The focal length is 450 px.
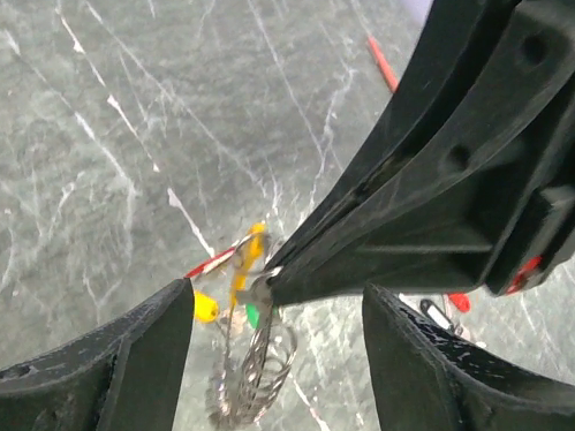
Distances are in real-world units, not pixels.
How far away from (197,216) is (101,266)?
10.1 centimetres

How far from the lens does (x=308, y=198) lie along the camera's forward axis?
50.5 centimetres

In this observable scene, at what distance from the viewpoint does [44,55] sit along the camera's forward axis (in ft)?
1.45

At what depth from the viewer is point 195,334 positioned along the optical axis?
0.38 metres

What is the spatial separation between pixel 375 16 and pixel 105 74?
1.611ft

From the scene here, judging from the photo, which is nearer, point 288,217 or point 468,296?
point 288,217

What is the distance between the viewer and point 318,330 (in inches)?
16.87

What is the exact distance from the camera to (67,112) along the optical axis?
424 mm

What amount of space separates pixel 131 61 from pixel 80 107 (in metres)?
0.09

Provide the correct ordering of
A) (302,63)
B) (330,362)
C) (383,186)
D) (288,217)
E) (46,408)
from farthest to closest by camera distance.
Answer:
(302,63) → (288,217) → (330,362) → (383,186) → (46,408)

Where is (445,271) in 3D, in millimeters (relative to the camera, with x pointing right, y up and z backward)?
(61, -22, -174)

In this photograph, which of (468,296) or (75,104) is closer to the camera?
(75,104)

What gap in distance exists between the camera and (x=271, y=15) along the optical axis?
64.1cm

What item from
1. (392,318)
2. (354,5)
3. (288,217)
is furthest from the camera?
(354,5)

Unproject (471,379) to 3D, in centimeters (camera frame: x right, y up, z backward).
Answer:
(3.0, -2.6, -7.1)

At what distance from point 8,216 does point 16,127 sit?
89mm

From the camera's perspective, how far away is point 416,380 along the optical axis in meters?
0.09

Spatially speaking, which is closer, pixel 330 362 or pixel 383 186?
pixel 383 186

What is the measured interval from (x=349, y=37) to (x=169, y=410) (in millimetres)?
684

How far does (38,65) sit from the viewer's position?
0.43m

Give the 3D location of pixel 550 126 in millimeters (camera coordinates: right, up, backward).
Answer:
(72, 24, -125)

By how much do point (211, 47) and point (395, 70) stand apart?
310 mm

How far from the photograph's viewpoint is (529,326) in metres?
0.56
